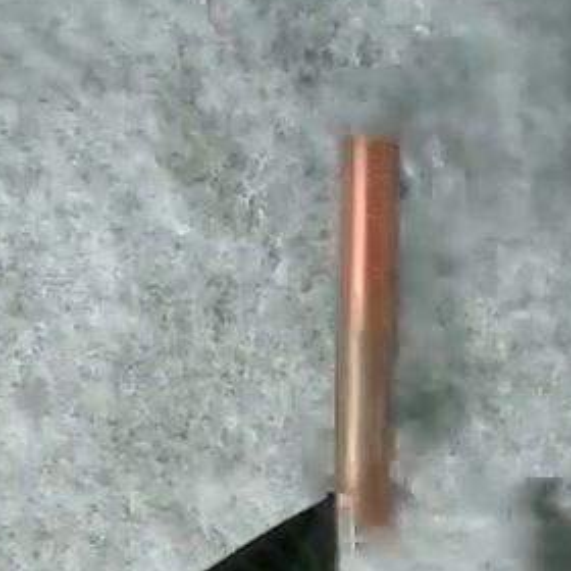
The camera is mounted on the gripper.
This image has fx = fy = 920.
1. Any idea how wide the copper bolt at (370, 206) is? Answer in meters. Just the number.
0.011
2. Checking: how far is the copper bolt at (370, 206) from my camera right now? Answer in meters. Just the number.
0.156
